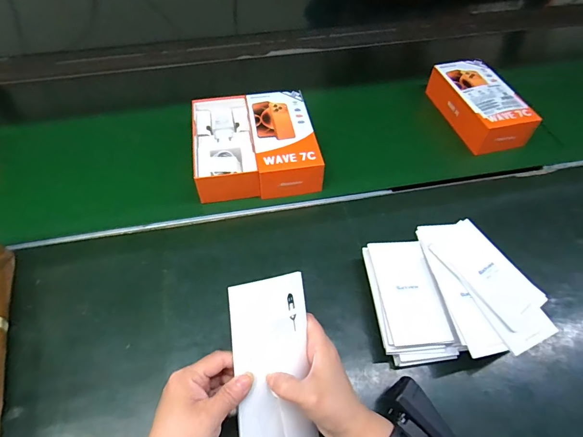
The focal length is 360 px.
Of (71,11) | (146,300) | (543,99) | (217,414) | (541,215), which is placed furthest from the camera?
(71,11)

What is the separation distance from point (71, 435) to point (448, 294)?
41.7 centimetres

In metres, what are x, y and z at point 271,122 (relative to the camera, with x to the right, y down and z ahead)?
(-0.031, -0.145, 0.542)

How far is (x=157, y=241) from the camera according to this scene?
0.473m

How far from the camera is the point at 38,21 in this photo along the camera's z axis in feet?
3.758

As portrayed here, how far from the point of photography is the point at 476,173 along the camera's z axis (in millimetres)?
550

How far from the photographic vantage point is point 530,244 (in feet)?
1.622

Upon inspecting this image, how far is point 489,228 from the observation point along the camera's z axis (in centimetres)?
50.9

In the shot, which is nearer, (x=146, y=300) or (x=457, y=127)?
(x=146, y=300)

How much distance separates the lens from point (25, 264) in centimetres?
45.5

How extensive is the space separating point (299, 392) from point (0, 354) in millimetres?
331

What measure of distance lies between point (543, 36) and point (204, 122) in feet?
2.916

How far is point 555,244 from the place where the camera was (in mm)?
488

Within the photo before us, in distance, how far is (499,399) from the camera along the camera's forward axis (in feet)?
1.252

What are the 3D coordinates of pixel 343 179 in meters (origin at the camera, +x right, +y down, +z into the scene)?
(0.081, -0.061, 0.559)

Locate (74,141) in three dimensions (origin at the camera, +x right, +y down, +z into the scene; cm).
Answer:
(-33.9, -12.0, 56.0)

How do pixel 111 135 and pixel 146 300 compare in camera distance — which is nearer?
pixel 146 300

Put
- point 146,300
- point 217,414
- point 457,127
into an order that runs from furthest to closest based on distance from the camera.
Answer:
point 457,127, point 146,300, point 217,414

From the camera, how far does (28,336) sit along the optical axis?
411mm

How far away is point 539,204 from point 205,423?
522 millimetres

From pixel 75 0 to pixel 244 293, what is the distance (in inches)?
50.69

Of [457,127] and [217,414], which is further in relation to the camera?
[457,127]

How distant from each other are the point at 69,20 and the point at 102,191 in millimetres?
962
